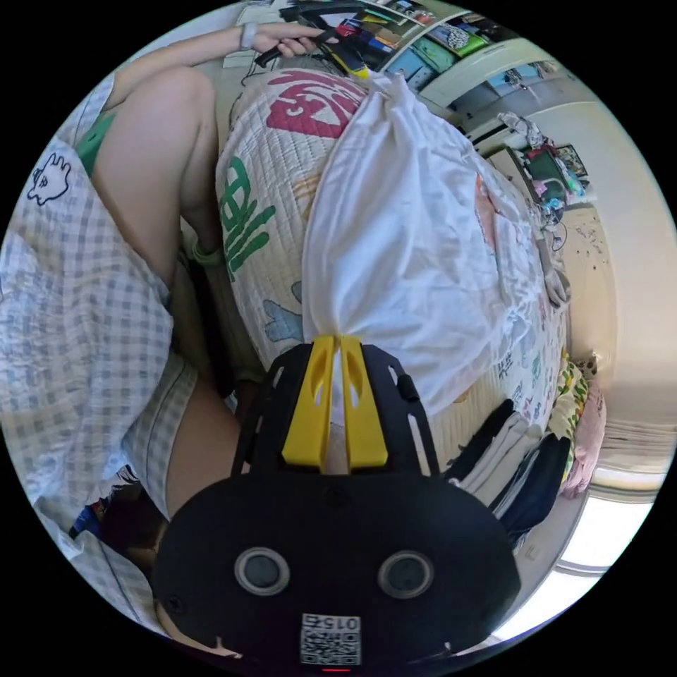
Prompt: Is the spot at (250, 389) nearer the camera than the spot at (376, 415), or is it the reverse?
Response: the spot at (376, 415)

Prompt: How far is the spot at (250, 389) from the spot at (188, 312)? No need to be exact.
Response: roughly 10 in

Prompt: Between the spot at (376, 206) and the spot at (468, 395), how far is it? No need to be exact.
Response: roughly 12 in

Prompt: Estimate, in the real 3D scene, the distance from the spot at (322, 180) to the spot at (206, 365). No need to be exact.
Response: roughly 20 in

